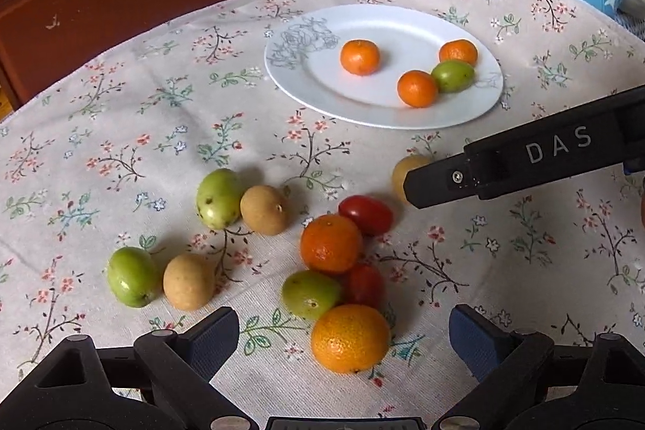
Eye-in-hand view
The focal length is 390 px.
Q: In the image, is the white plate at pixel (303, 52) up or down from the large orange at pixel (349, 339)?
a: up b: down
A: a
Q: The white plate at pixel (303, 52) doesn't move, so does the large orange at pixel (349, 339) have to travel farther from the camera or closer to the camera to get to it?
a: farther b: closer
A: a
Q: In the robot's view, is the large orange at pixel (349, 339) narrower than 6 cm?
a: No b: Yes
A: b
